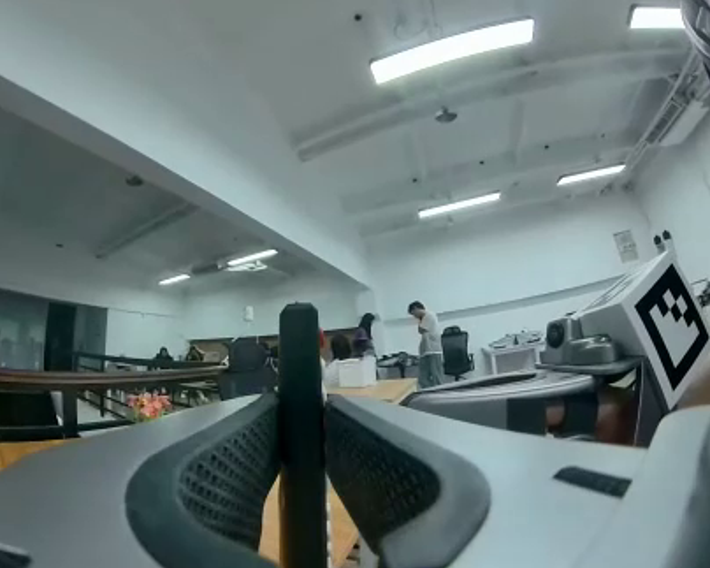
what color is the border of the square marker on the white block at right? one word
Black
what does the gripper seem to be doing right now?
Gripping a dark upright bar
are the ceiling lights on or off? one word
On
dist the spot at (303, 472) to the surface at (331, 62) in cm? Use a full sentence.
The estimated distance from the surface at (331, 62) to the spot at (303, 472) is 310 cm.
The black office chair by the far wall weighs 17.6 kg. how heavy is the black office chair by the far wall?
The black office chair by the far wall weighs 17.6 kg.
